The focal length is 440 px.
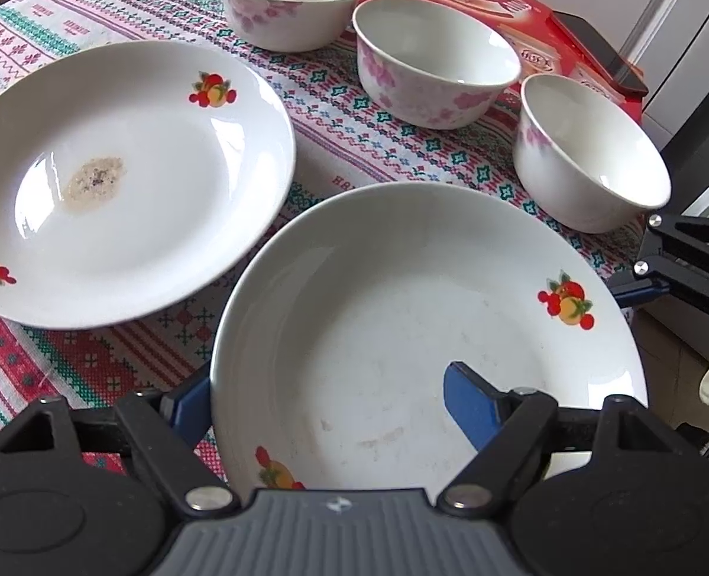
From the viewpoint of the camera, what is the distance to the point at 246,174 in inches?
7.92

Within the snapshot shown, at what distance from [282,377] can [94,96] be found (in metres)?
0.197

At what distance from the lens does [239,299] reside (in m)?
0.141

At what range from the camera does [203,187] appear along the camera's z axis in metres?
0.206

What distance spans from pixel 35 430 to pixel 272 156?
154 mm

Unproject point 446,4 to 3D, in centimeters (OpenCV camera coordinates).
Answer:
(10.5, -30.8, 40.3)

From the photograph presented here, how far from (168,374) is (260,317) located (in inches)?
2.00

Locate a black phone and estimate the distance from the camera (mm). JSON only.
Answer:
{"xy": [604, 51], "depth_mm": 446}

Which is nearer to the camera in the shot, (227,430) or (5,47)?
(227,430)

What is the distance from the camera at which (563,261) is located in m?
0.186

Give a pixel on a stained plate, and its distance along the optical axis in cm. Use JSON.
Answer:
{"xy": [107, 181], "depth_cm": 19.7}

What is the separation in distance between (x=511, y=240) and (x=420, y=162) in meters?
0.085

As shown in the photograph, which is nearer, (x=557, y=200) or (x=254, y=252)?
(x=254, y=252)

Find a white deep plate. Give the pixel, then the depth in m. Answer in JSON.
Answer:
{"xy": [403, 293], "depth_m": 0.180}

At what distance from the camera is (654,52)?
534mm

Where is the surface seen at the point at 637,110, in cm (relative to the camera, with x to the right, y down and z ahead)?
(33.7, -20.2, 40.9)

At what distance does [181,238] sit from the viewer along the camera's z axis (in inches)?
7.51

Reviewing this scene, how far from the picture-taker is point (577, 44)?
441 millimetres

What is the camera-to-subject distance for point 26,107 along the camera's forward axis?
17.9 cm

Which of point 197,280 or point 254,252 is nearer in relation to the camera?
point 197,280
